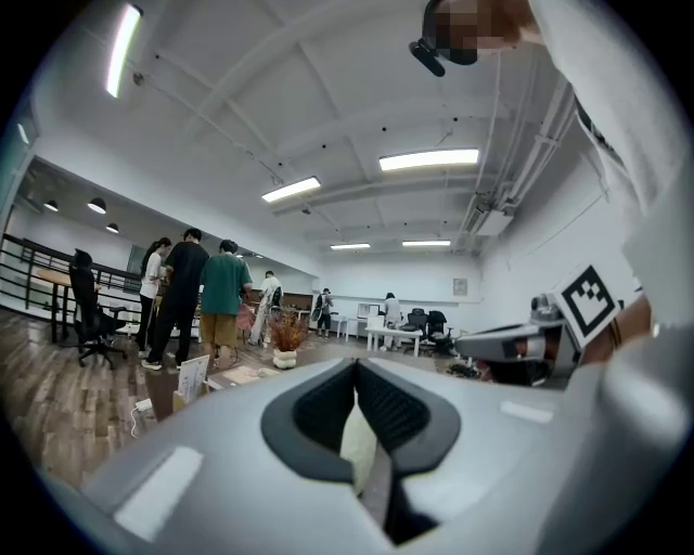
straight-line distance the surface at [232, 228] to the vase at [284, 359] (m): 3.71
farther from camera (the surface at [230, 154] vs the vase at [284, 359]): surface at [230, 154]
distant one of the surface at [351, 326], the surface at [232, 228]: surface at [351, 326]
